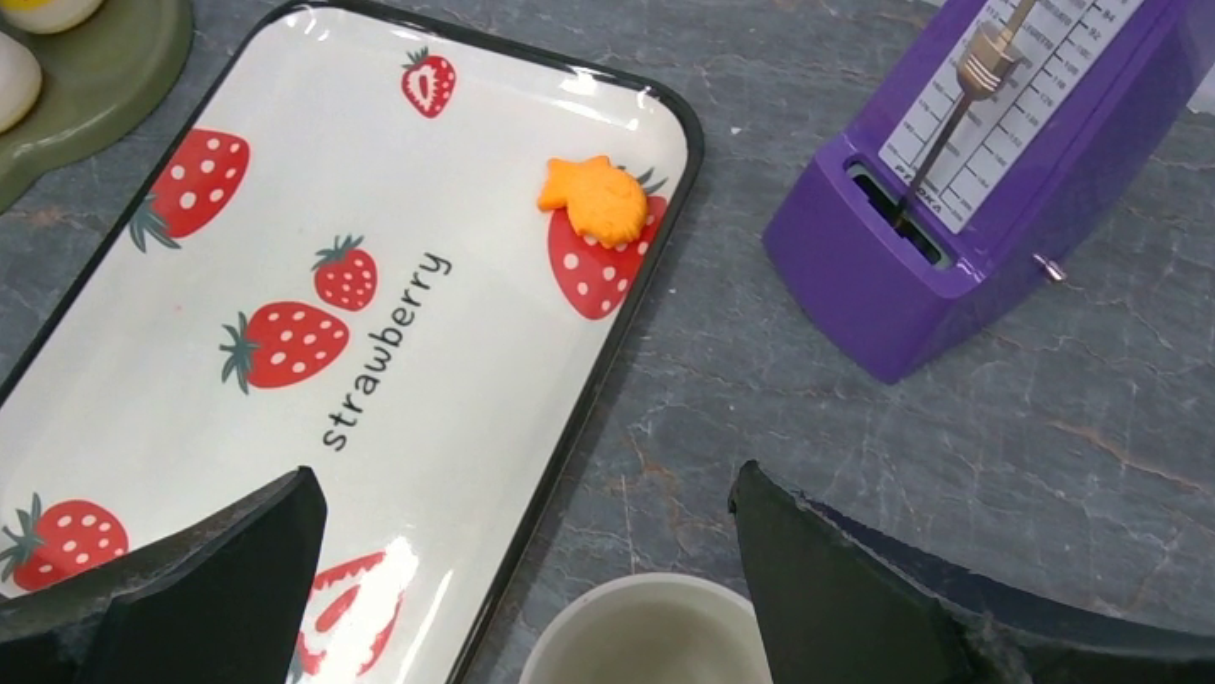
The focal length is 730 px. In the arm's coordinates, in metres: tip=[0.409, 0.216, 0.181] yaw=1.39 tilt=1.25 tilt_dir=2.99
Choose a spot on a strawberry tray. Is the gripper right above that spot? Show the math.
Strawberry tray: pixel (335, 314)
Going straight down, the gripper lands at: (567, 585)
Gap right in the picture ≈ -0.111 m
Gap up in the picture ≈ 0.130 m
Picture right, in the arm's axes = (cos(yaw), sin(yaw)) = (cos(1.39), sin(1.39)) = (0.180, 0.984)
Picture up, in the arm's axes = (-sin(yaw), cos(yaw)) = (-0.984, 0.180)
Move = gap right × picture right + gap up × picture up = -0.111 × (0.180, 0.984) + 0.130 × (-0.984, 0.180) = (-0.148, -0.086) m
New position = tip + move = (0.409, 0.216) + (-0.148, -0.086) = (0.261, 0.130) m
Length of the move = √((-0.148)² + (-0.086)²) = 0.171 m
Lined up (within 0.02 m)? 0.171 ≥ 0.02, so no
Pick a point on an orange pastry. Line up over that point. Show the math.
Orange pastry: pixel (589, 187)
Going straight down, the gripper lands at: (567, 585)
Gap right in the picture ≈ 0.015 m
Gap up in the picture ≈ 0.182 m
Picture right, in the arm's axes = (cos(yaw), sin(yaw)) = (cos(1.39), sin(1.39)) = (0.180, 0.984)
Picture up, in the arm's axes = (-sin(yaw), cos(yaw)) = (-0.984, 0.180)
Move = gap right × picture right + gap up × picture up = 0.015 × (0.180, 0.984) + 0.182 × (-0.984, 0.180) = (-0.176, 0.048) m
New position = tip + move = (0.409, 0.216) + (-0.176, 0.048) = (0.233, 0.264) m
Length of the move = √((-0.176)² + 0.048²) = 0.182 m
Lined up already (within 0.02 m)? 0.182 ≥ 0.02, so no
